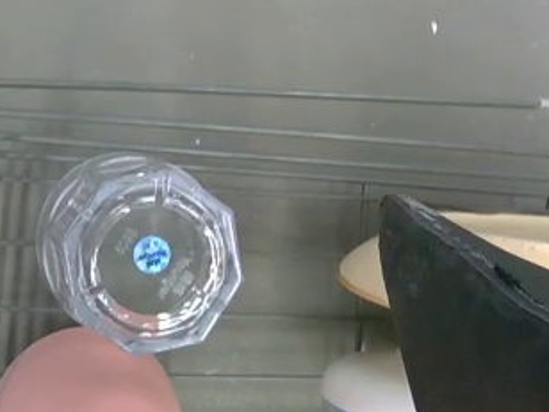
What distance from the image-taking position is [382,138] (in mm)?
399

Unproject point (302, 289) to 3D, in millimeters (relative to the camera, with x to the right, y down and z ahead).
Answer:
(13, 44, 383)

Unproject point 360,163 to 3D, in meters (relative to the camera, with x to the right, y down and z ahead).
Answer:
(0.046, -0.024, 0.395)

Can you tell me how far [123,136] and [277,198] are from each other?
0.088m

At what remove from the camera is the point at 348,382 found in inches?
11.22

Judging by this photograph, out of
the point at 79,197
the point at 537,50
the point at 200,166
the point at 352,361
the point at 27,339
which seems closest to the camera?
the point at 79,197

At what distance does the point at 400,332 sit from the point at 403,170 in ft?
0.878

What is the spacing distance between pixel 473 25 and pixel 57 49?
241 mm

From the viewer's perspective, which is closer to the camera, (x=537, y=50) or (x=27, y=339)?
(x=27, y=339)

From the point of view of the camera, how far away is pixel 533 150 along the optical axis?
43.0 cm

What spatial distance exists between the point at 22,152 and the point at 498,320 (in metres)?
0.286

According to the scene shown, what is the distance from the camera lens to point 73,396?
0.765ft

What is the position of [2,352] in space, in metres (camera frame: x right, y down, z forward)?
(-0.132, 0.072, 0.334)

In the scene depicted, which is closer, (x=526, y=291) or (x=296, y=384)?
(x=526, y=291)

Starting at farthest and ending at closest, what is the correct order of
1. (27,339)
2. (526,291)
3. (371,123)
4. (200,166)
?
1. (371,123)
2. (200,166)
3. (27,339)
4. (526,291)

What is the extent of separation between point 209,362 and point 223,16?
0.597 ft

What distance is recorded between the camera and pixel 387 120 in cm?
40.1

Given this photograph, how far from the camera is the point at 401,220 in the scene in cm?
14.0

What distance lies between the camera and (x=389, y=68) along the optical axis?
15.80 inches

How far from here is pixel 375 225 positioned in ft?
1.303

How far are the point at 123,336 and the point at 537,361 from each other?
178mm

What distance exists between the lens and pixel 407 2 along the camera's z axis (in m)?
0.405
